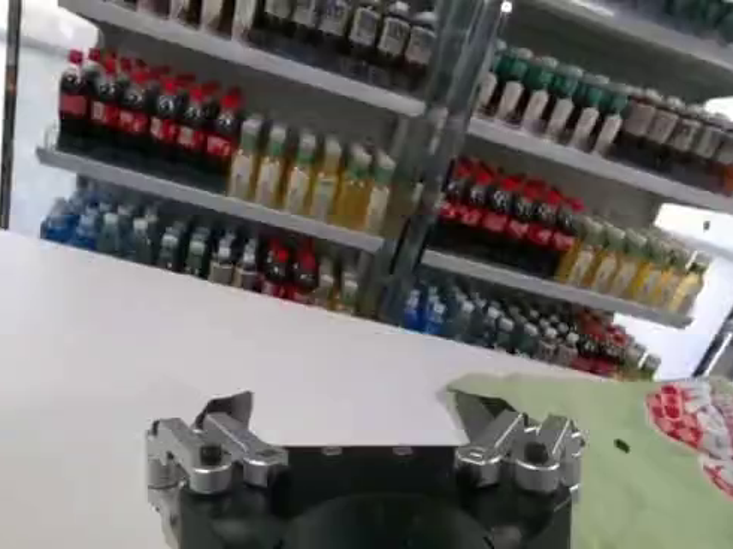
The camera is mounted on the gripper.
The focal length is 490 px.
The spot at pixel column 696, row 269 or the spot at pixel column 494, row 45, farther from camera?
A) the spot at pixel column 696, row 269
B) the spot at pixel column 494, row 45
A
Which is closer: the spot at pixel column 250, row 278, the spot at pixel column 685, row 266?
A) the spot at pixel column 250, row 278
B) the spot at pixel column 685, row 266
A
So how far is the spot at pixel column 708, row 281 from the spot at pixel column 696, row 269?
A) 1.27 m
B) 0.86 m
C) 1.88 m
B
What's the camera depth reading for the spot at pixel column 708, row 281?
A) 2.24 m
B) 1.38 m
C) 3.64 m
A
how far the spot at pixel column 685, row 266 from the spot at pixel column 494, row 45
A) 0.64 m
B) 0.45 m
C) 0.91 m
C
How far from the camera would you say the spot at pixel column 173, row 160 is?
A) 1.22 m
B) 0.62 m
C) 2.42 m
A
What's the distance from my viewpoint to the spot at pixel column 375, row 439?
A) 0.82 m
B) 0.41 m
B
